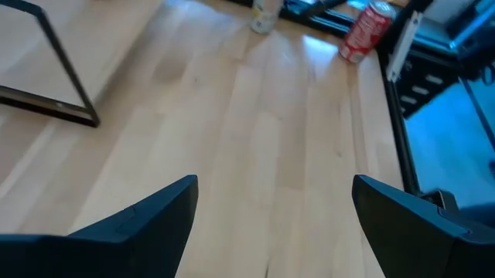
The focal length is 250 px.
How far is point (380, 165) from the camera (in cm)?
44.3
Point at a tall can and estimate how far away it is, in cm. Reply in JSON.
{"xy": [265, 20], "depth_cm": 52.6}
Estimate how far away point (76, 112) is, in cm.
33.7
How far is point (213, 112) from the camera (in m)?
0.42
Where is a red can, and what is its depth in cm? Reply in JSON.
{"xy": [373, 20], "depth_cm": 48.3}
